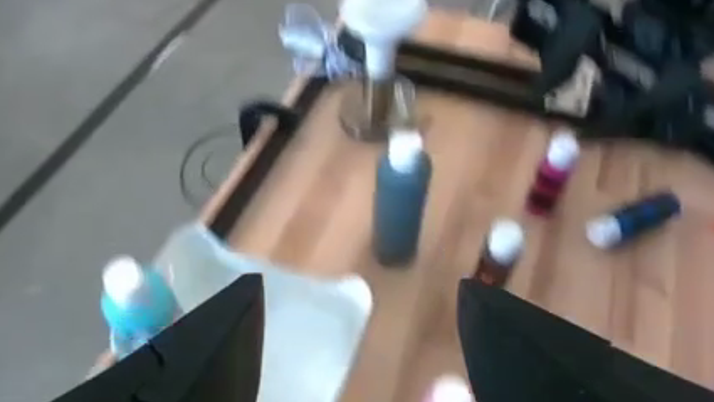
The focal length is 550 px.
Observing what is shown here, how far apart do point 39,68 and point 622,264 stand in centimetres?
221.7

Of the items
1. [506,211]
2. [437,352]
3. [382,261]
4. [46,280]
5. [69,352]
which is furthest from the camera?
[46,280]

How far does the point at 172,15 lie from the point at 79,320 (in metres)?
1.411

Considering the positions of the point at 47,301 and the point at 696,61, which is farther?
the point at 47,301

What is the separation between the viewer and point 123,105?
1945 mm

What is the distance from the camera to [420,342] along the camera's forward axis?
0.525 meters

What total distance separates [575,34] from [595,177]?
0.324 metres

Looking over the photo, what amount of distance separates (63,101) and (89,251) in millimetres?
720

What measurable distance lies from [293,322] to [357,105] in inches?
11.97

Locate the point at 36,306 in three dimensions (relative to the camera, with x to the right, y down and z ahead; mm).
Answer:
(-899, 297, 1446)

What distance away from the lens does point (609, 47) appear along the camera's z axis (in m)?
0.377

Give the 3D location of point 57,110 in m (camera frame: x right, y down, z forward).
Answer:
(-1.109, -0.337, 1.927)

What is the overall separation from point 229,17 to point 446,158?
188.1 cm

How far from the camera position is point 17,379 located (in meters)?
1.323

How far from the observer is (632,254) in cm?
59.0

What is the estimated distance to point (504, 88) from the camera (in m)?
0.727

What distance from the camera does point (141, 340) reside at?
39.5 centimetres

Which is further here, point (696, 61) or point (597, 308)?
point (597, 308)

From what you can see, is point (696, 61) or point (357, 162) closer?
point (696, 61)

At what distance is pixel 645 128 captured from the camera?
38.4 cm

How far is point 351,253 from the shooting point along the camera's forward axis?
23.01 inches

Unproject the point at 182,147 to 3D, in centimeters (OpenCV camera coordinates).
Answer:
(-60.0, -18.4, 182.2)

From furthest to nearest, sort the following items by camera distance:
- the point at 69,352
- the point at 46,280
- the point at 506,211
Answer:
the point at 46,280 → the point at 69,352 → the point at 506,211
